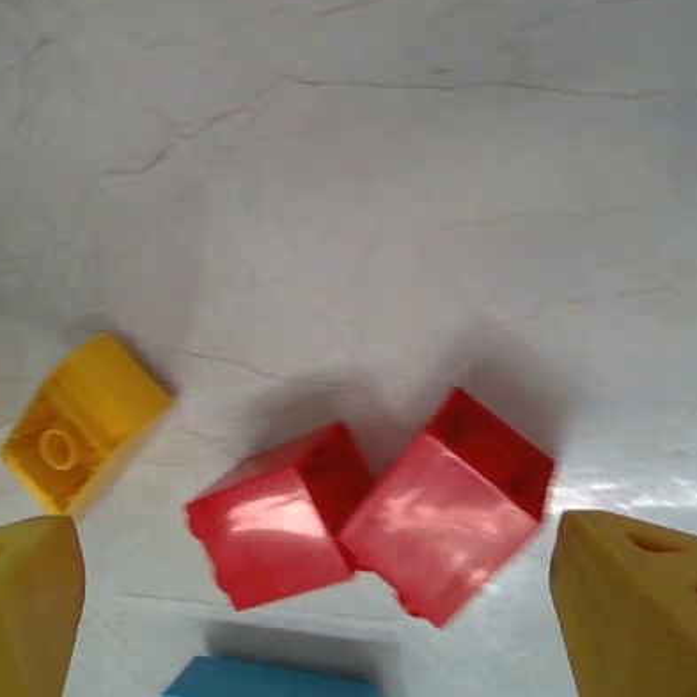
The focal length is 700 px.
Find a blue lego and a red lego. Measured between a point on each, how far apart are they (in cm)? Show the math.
Blue lego: pixel (219, 685), depth ≈ 21.1 cm
Red lego: pixel (456, 508), depth ≈ 15.2 cm
Gap across the image ≈ 9.4 cm
Depth gap = 21.1 - 15.2 = 5.9 cm
Distance = √(gap across the image² + depth gap²) = √(9.4² + 5.9²) = 11.1 cm
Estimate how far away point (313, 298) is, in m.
0.192
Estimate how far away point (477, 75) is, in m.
0.164
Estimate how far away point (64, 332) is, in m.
0.233
